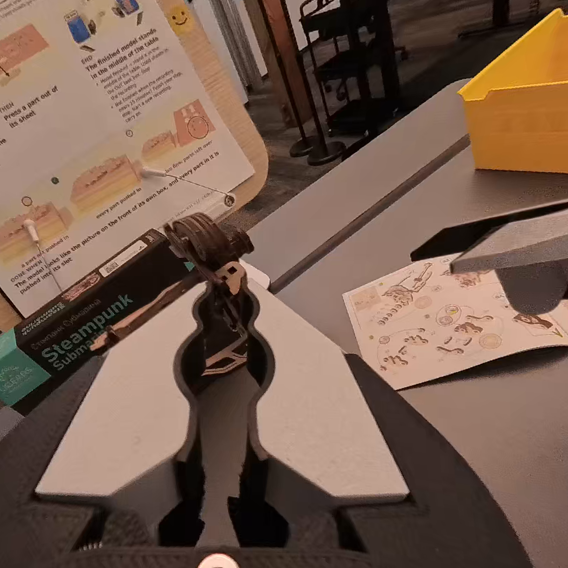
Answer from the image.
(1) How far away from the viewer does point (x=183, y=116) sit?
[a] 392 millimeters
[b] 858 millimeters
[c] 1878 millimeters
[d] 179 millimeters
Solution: a
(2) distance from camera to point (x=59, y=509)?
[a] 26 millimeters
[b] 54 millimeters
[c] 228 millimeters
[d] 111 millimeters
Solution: b
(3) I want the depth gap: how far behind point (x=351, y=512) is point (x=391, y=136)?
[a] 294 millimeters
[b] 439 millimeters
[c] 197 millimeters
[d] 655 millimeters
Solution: d
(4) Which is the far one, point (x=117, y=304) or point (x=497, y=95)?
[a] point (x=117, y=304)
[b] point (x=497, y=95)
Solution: b
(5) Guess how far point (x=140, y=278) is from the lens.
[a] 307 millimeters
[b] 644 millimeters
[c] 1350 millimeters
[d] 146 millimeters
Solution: a
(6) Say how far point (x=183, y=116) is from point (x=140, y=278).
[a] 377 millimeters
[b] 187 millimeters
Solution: b
